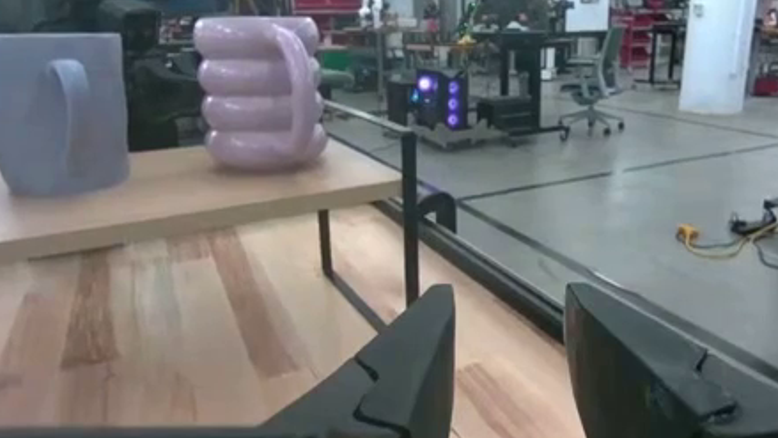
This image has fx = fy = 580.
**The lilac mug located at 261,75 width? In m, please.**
0.078 meters

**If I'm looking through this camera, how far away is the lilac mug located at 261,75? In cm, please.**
38.8 centimeters

